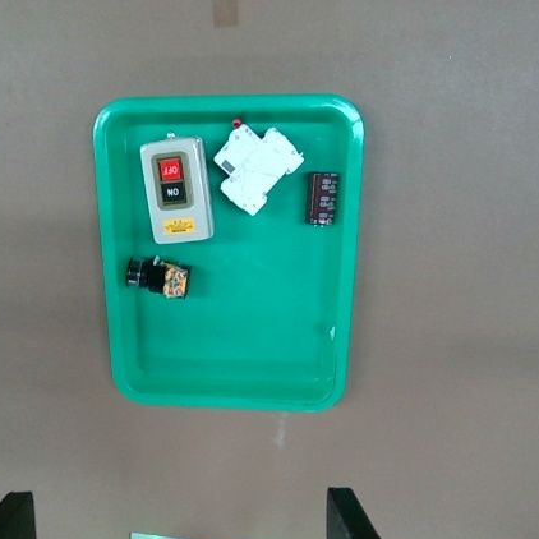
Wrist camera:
Give your best guess for how wide the green tray is.
a: 7.8 centimeters
b: 11.7 centimeters
c: 17.5 centimeters
d: 26.2 centimeters
d: 26.2 centimeters

Camera-to-green tray range?
a: 96.2 centimeters
b: 56.6 centimeters
b: 56.6 centimeters

How far from the camera would you say the tape is?
a: 23.7 centimeters
b: 46.6 centimeters
b: 46.6 centimeters

